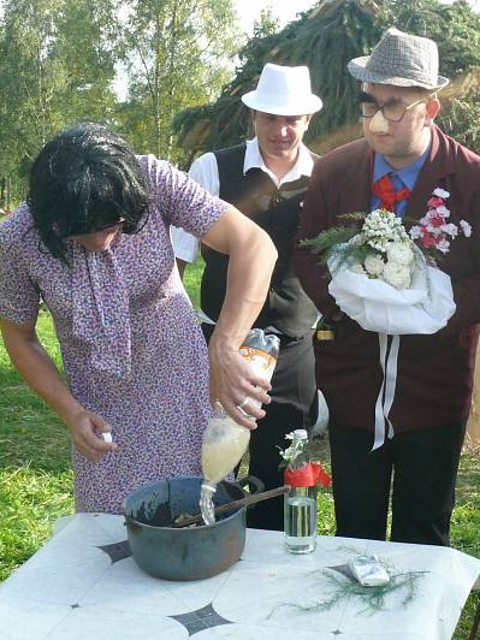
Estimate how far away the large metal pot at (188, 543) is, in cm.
179.2
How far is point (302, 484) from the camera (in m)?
1.96
